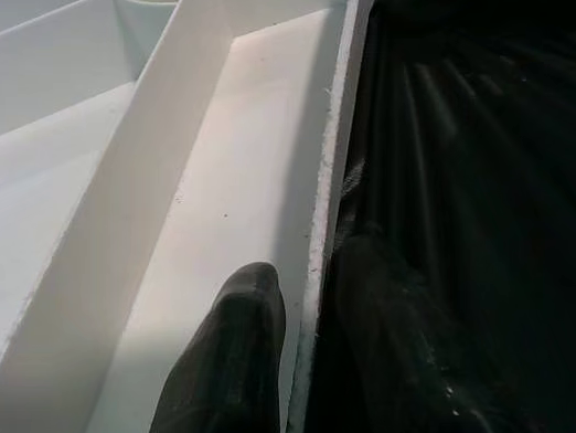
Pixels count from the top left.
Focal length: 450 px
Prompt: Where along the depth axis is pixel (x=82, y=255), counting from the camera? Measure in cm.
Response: 11.5 centimeters.

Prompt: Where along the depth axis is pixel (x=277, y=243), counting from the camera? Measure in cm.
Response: 14.1 centimeters.

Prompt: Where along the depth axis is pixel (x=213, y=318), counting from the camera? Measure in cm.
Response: 7.5 centimeters.

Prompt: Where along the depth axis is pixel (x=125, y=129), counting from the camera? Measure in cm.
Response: 13.3 centimeters.

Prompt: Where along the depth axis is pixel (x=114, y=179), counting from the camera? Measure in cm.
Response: 12.7 centimeters.

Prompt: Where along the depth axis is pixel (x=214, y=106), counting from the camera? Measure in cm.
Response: 19.2 centimeters.

